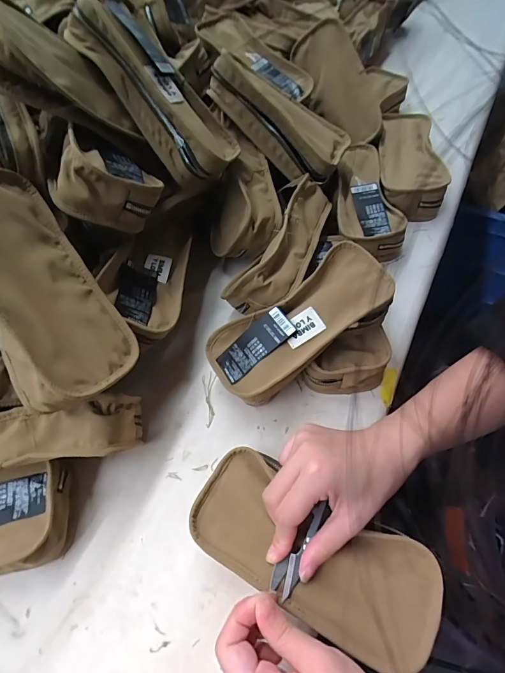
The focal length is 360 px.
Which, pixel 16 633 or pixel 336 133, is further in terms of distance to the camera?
pixel 336 133

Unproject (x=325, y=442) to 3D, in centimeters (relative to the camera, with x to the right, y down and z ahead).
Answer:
(5.7, 8.2, 27.8)

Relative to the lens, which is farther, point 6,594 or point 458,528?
point 458,528

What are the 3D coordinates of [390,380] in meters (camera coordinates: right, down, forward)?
(0.149, 0.047, 0.386)

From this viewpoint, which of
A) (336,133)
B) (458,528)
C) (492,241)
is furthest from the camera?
(492,241)

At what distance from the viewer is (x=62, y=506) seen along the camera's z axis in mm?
324

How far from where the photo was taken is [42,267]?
0.29 m

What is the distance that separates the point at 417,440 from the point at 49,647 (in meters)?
0.34

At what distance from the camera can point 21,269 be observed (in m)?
0.28

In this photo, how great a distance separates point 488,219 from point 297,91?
66.2 cm

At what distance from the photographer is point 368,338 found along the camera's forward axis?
372 millimetres

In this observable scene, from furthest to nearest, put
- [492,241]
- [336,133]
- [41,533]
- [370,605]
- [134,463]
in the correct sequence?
[492,241]
[336,133]
[134,463]
[41,533]
[370,605]

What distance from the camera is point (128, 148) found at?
0.36 m

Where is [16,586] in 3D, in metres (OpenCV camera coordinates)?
(-0.208, 0.220, 0.316)

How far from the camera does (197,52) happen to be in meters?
0.51

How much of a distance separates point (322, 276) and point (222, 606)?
30.8 centimetres

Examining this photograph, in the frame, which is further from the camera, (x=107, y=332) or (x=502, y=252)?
(x=502, y=252)

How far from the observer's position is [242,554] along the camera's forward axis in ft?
0.90

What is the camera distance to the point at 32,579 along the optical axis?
31.8cm

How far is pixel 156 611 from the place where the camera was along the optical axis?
30.0 cm

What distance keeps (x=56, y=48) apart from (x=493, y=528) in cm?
62.1

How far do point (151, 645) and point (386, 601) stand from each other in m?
0.19

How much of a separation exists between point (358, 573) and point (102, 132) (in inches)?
17.16
